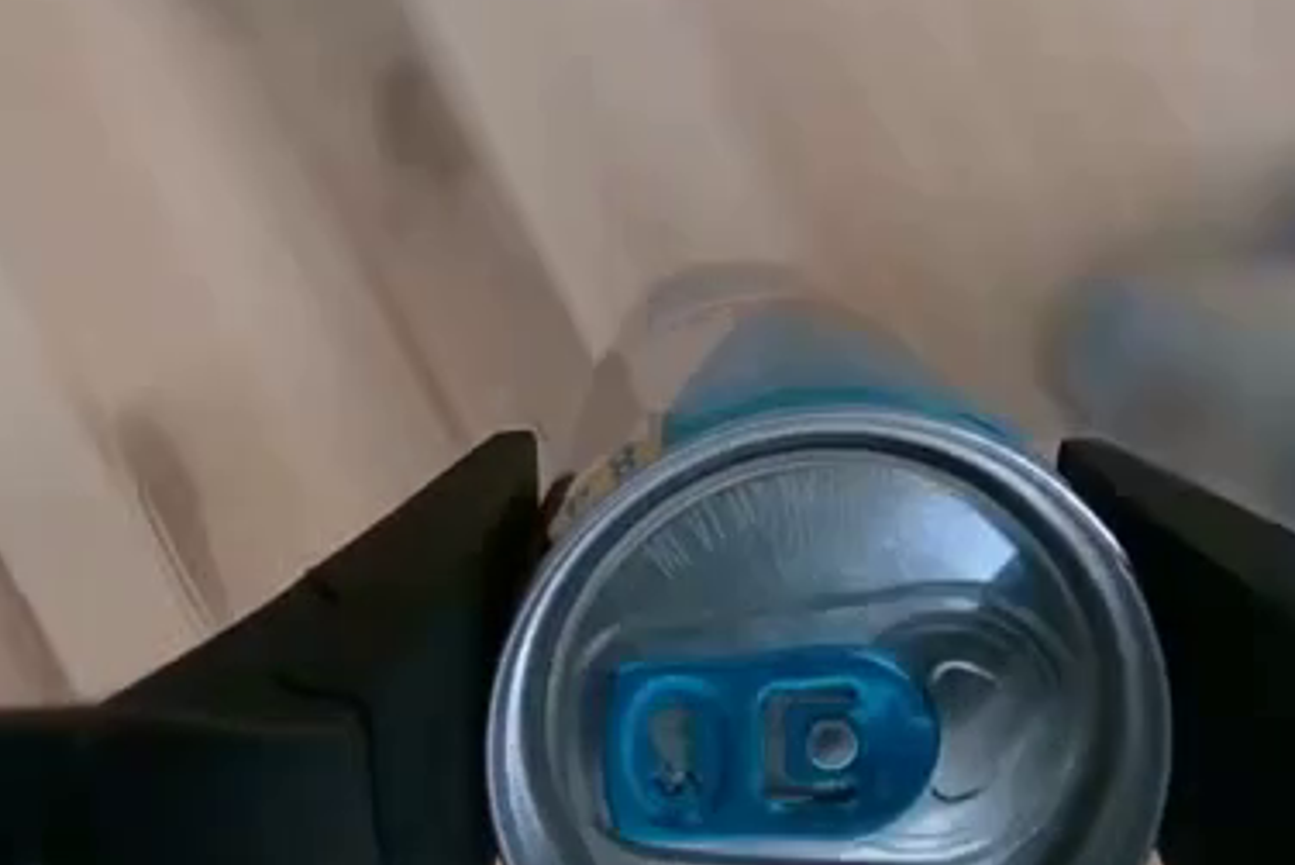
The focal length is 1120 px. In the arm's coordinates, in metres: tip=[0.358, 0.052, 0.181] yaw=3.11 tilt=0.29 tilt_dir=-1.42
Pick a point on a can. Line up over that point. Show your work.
Can: at (828, 715)
Spot straight below the gripper: (831, 480)
Error right in the picture ≈ -0.002 m
Error up in the picture ≈ -0.009 m
Picture right, in the arm's axes = (cos(yaw), sin(yaw)) = (cos(3.11), sin(3.11)) = (-1.000, 0.032)
Picture up, in the arm's axes = (-sin(yaw), cos(yaw)) = (-0.032, -1.000)
Move = error right × picture right + error up × picture up = -0.002 × (-1.000, 0.032) + (-0.009) × (-0.032, -1.000) = (0.002, 0.009) m
Goal = tip + move = (0.358, 0.052) + (0.002, 0.009) = (0.360, 0.061) m
Length of the move = √(0.002² + 0.009²) = 0.009 m
Lined up to begin with (within 0.02 m)? 0.009 < 0.02, so yes
